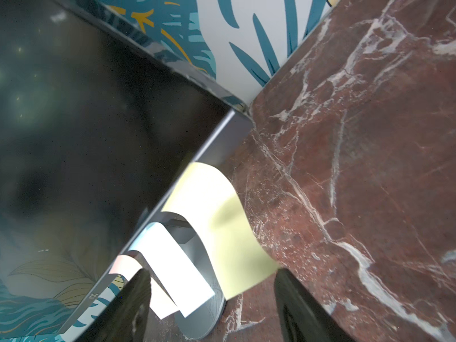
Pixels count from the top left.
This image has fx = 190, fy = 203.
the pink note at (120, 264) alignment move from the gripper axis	left: 9.4 cm / down: 8.2 cm
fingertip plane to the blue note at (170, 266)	4.2 cm
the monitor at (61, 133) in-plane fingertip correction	left: 6.9 cm / up: 6.2 cm
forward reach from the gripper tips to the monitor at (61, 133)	2.0 cm
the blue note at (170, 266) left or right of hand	left
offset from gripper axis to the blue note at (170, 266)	left: 3.4 cm / down: 4.7 cm
